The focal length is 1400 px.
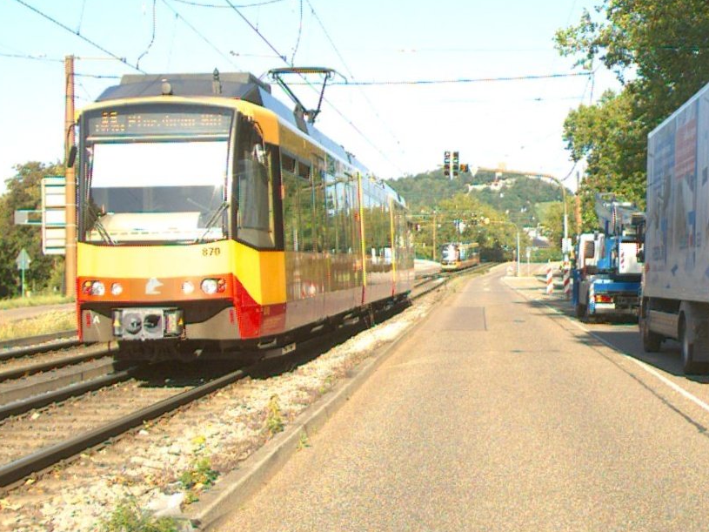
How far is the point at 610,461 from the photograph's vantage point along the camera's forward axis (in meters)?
10.9

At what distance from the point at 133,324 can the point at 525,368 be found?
611 cm

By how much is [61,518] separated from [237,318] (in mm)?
9023

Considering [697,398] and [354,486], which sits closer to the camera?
[354,486]

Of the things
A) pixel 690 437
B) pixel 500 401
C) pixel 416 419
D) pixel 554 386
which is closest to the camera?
pixel 690 437

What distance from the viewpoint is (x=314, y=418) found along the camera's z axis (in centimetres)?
1284

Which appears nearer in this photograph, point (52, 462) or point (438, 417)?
point (52, 462)

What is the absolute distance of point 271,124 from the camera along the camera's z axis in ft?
60.5

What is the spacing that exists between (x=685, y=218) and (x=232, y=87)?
670cm

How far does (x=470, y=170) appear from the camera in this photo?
209 ft

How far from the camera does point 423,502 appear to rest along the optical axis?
8.90 metres

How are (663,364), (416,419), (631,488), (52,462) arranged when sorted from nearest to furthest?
1. (631,488)
2. (52,462)
3. (416,419)
4. (663,364)

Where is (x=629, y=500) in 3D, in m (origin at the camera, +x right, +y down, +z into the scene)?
(1.79, 1.46, 9.05)

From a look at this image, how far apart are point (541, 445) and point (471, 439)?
67 centimetres

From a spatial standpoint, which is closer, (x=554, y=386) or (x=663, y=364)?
(x=554, y=386)

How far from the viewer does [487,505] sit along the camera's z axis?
8.81m

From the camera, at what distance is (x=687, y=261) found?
19.5 metres

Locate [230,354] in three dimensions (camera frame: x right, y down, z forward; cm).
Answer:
(-164, 113, 1907)

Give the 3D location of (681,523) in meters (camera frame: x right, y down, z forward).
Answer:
(1.94, 1.46, 8.21)

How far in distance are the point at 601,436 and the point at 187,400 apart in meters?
4.81

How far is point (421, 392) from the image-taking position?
16.5 meters

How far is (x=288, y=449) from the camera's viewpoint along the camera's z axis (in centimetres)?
1097

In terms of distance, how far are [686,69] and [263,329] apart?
30581mm
